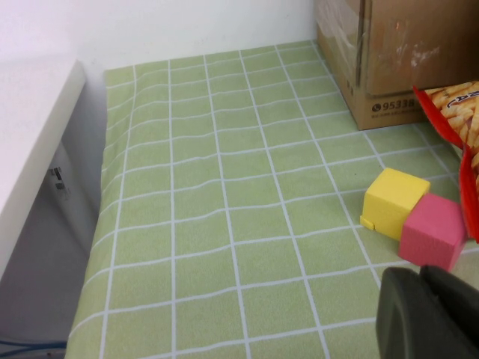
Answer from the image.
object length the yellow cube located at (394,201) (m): 0.051
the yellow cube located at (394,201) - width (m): 0.035
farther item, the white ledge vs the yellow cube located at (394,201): white ledge
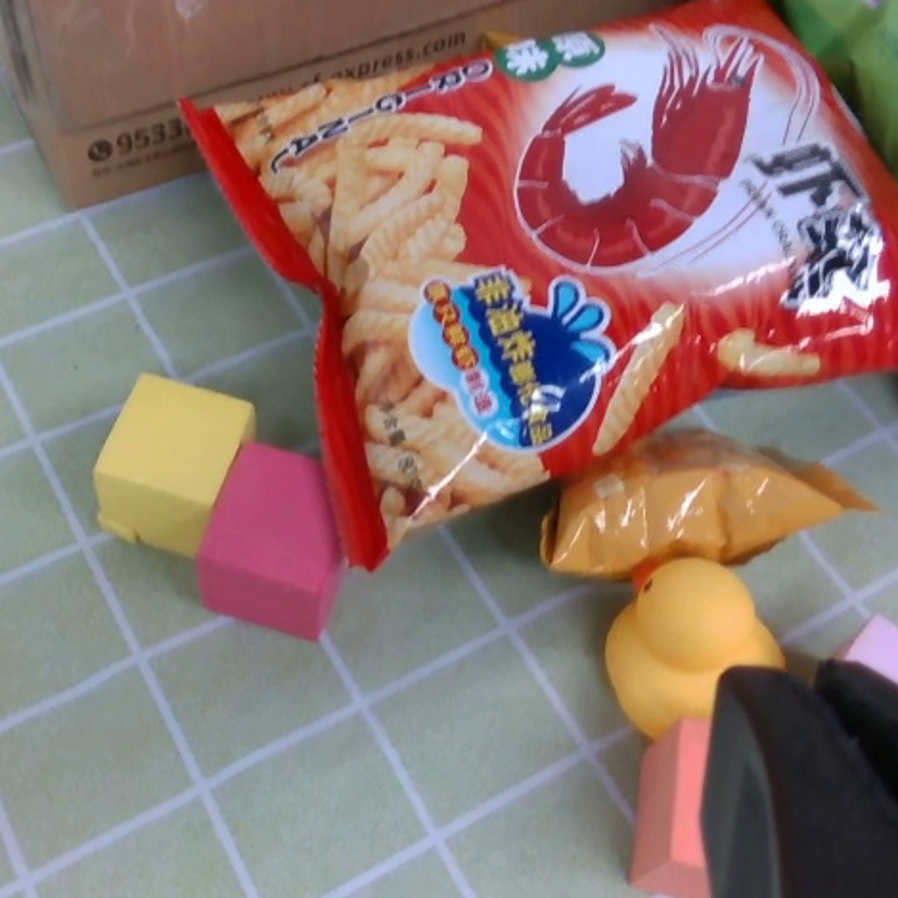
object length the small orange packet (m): 0.084
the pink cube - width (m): 0.038
